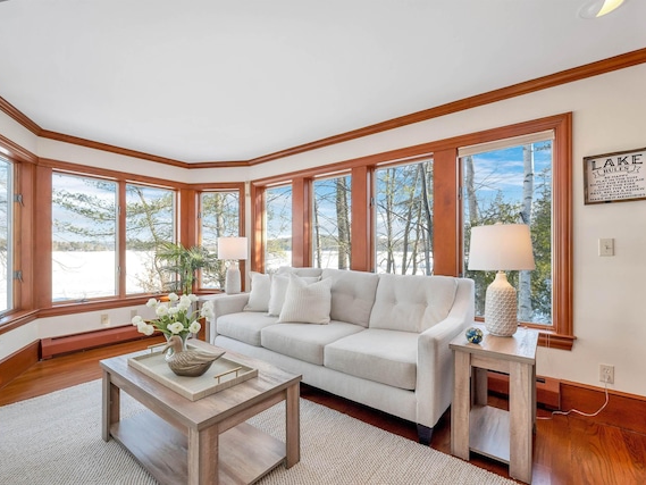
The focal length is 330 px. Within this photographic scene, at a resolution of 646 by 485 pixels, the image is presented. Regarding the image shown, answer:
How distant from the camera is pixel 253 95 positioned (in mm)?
2687

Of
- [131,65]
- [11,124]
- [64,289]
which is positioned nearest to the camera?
[131,65]

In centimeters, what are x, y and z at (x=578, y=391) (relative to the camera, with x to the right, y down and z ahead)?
(176, 103, 230)

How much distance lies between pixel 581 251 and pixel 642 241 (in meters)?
0.31

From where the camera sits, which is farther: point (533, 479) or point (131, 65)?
point (131, 65)

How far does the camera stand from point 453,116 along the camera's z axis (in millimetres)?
2896

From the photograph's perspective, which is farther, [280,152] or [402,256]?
[280,152]

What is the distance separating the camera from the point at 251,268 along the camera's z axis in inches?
180

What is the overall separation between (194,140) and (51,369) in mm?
2715

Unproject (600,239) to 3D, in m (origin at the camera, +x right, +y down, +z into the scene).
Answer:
(1.86, -0.02, 2.25)

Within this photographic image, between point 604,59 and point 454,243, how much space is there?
5.15ft

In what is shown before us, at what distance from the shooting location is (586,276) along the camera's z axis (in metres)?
2.30

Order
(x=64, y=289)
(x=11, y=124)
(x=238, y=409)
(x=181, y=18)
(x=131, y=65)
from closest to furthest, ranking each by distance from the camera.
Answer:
(x=238, y=409)
(x=181, y=18)
(x=131, y=65)
(x=11, y=124)
(x=64, y=289)

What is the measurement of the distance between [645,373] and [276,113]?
3.31m

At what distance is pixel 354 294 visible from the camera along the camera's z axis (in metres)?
3.01

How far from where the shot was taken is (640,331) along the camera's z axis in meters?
2.12

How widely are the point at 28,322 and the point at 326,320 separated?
2959mm

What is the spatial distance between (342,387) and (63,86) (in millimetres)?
3047

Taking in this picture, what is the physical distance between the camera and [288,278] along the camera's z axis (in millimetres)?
3139

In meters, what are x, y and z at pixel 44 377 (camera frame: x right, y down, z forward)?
(-2.49, 1.21, 2.89)

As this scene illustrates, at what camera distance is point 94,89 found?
2.51 m

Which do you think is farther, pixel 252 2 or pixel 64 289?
pixel 64 289

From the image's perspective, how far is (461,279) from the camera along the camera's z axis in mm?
2588
